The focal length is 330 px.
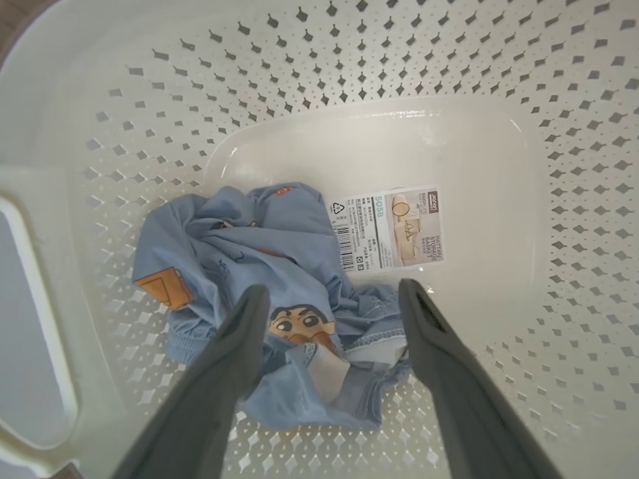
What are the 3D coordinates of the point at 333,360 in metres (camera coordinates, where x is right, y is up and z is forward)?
(0.008, -0.063, 0.171)

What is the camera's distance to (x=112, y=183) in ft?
0.507

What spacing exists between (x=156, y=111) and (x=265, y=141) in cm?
7.4

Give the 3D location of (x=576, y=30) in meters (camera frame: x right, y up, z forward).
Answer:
(0.101, 0.083, 0.116)

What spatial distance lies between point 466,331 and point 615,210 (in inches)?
4.68

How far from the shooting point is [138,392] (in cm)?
16.4

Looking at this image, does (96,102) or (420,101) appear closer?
(96,102)

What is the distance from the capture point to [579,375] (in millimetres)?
173

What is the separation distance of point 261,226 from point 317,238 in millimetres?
36

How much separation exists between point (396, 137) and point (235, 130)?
101mm

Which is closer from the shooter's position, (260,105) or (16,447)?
(16,447)

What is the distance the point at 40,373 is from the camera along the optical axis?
12.7 centimetres

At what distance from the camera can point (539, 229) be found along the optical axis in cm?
20.7

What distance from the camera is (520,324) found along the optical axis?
0.219 m

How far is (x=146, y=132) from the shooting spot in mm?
154

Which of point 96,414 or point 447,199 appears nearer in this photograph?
point 96,414

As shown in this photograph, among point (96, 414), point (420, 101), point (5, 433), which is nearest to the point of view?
point (5, 433)

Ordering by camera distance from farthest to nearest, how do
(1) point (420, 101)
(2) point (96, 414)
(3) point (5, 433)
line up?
1. (1) point (420, 101)
2. (2) point (96, 414)
3. (3) point (5, 433)

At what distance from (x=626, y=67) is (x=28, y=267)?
0.245 metres

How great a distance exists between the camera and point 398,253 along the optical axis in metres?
0.227

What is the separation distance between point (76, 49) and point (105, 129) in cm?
3.8

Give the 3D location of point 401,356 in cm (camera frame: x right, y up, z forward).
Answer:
(5.0, -7.3, 20.0)

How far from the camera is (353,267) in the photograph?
0.738 feet
